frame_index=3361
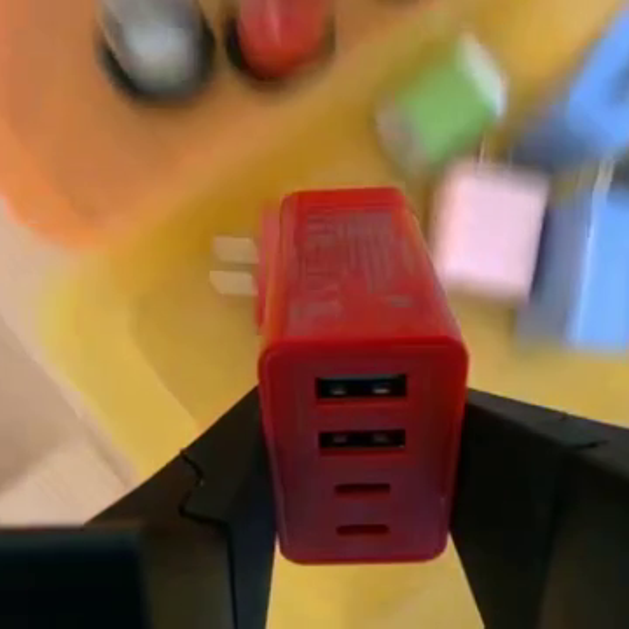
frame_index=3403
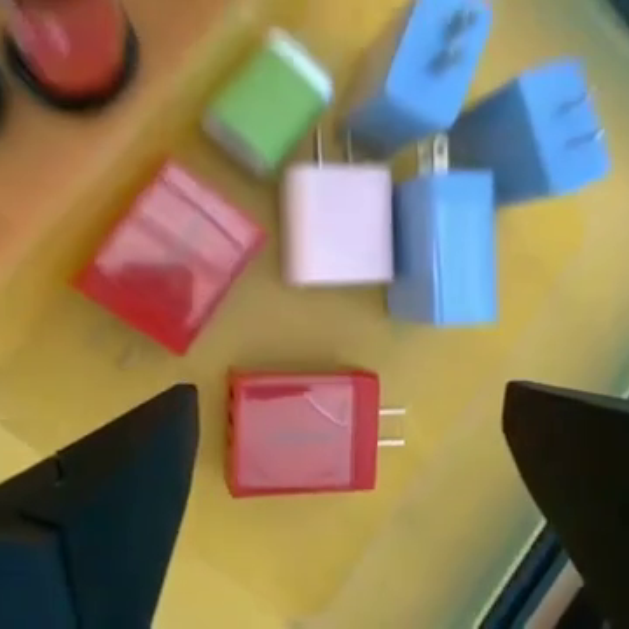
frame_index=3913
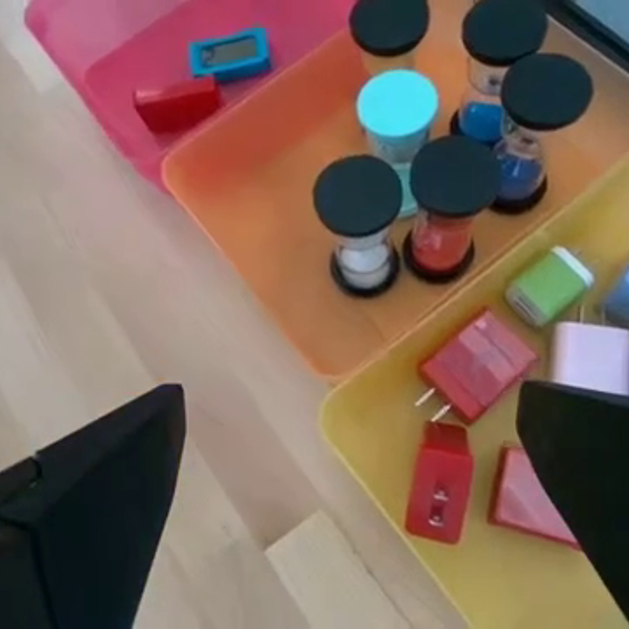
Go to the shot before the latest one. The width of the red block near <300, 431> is 2.2 in.
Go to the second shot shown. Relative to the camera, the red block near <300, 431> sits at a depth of 8.2 in.
